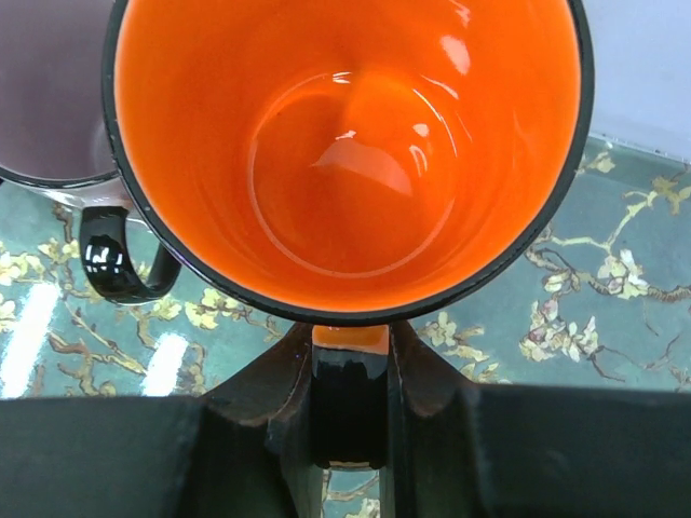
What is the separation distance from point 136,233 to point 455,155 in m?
0.16

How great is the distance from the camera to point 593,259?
0.22m

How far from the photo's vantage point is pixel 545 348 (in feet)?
0.72

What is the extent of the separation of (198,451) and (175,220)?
56 mm

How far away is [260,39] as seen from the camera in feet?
0.37

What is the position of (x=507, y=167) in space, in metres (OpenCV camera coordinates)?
(0.037, -0.021, 0.103)

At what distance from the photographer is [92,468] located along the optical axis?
0.03m

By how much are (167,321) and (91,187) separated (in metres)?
0.10

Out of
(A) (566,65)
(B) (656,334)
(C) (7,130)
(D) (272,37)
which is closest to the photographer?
(A) (566,65)

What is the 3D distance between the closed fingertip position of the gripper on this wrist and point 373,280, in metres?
0.03

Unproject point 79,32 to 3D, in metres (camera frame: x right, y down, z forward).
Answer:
(-0.098, -0.083, 0.170)

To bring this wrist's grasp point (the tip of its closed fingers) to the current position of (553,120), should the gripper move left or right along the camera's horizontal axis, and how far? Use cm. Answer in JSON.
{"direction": "right", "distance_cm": 4.3}

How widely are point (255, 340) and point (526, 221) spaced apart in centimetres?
16.3

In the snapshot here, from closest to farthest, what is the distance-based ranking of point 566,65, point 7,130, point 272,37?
point 566,65 → point 272,37 → point 7,130

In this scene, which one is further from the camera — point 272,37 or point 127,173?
point 272,37

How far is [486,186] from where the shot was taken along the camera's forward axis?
0.368 ft

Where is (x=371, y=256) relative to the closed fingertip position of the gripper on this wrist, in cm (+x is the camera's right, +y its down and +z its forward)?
(1.1, -1.8, -1.7)

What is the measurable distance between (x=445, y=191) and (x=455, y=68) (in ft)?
0.10

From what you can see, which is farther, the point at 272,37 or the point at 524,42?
the point at 272,37

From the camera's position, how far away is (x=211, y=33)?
10.3cm

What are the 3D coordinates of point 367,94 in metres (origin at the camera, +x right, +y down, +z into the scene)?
(0.006, -0.047, 0.132)

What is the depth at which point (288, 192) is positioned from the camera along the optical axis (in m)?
0.13

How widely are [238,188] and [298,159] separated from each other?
0.066ft

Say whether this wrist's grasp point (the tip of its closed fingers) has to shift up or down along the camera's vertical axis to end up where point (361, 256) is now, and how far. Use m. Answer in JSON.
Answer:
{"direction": "up", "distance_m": 0.018}

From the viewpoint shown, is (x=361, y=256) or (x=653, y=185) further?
(x=653, y=185)

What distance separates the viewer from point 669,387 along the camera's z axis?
21.5 cm

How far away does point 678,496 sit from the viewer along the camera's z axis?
0.03 metres
